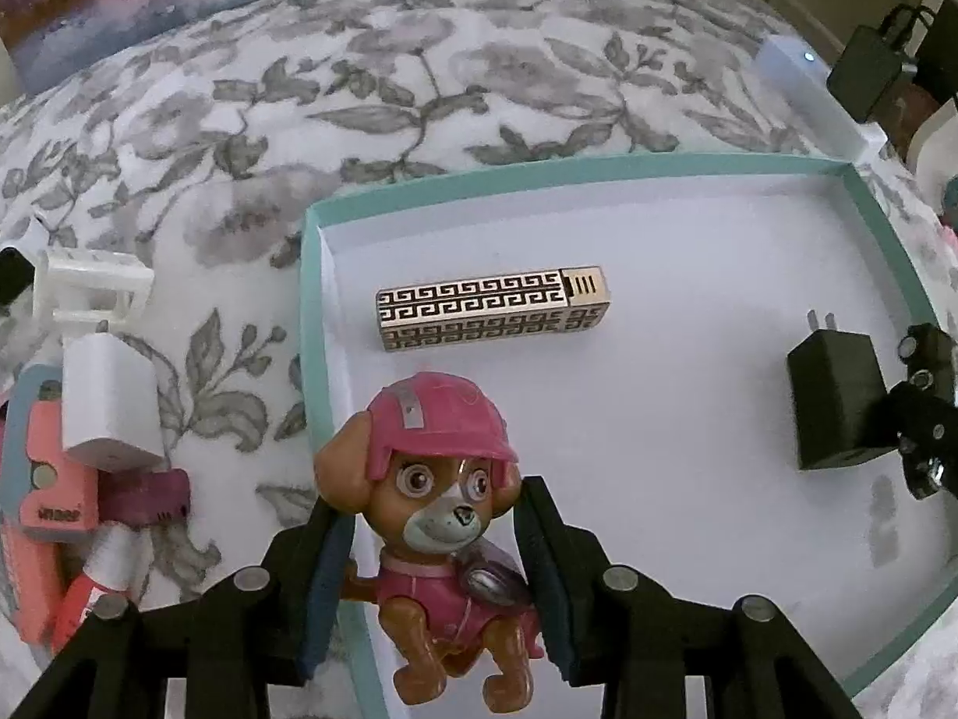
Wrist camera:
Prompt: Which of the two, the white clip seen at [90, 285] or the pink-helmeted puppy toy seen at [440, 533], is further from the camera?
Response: The white clip

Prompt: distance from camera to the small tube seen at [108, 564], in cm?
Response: 13.5 centimetres

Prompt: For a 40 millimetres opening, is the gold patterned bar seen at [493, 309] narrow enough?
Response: Yes

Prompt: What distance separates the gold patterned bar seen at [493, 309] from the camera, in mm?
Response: 155 millimetres

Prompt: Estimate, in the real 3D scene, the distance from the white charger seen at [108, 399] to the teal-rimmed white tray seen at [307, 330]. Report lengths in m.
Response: 0.075 metres

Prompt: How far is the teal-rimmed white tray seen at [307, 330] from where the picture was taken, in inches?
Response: 5.9 inches

